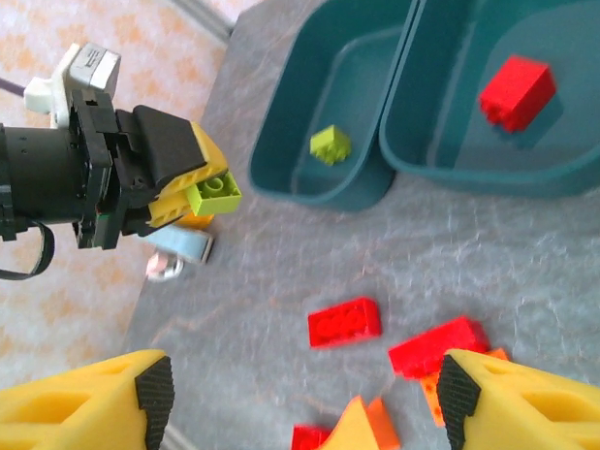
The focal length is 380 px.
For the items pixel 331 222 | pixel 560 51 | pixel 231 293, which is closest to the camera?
pixel 560 51

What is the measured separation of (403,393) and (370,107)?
0.286m

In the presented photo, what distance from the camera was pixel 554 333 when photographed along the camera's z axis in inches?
9.44

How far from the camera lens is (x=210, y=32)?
785mm

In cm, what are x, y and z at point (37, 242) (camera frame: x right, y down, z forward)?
(-42.2, 2.9, 60.7)

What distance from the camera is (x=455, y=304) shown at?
28.8 cm

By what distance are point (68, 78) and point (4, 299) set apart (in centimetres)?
50.3

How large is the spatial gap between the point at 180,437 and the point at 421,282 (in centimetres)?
35.4

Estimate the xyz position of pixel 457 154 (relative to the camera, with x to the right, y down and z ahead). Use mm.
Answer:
(135, -60, 324)

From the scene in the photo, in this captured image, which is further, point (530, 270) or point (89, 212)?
point (530, 270)

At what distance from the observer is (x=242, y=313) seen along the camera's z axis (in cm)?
45.3

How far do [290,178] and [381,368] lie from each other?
9.29 inches

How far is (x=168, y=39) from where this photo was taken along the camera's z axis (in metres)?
0.732

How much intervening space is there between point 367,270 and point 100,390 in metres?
0.300

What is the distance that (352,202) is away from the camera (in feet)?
1.133

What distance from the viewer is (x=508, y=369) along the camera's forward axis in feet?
0.255

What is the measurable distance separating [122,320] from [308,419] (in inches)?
19.54

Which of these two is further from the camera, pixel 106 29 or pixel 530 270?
pixel 106 29

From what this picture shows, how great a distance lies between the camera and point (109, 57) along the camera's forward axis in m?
0.263

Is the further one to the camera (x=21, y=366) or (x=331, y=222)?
(x=21, y=366)

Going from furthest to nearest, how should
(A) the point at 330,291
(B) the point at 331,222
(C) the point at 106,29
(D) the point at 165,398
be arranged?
(C) the point at 106,29 > (B) the point at 331,222 > (A) the point at 330,291 > (D) the point at 165,398

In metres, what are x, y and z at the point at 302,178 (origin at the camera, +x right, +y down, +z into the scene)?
(0.003, -0.054, 0.450)

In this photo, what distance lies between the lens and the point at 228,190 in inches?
11.08
